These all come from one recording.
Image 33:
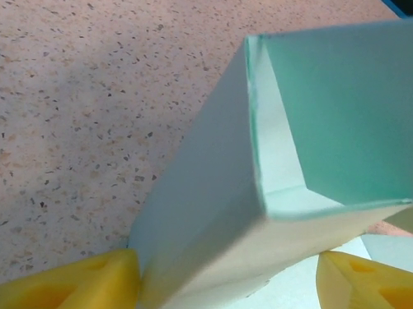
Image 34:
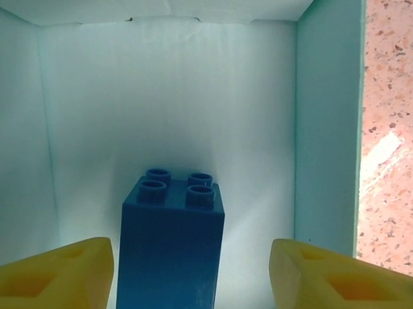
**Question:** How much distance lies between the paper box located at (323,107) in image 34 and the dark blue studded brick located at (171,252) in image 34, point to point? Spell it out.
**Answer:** sixty-eight millimetres

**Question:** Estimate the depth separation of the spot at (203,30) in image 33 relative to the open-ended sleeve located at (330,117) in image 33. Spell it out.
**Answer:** one hundred seventy-seven millimetres

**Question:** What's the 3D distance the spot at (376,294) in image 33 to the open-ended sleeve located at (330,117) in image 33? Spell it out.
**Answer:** thirty-eight millimetres

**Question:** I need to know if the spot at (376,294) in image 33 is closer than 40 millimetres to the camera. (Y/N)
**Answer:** N

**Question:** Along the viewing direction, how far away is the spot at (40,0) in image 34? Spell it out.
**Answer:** eighty-nine millimetres

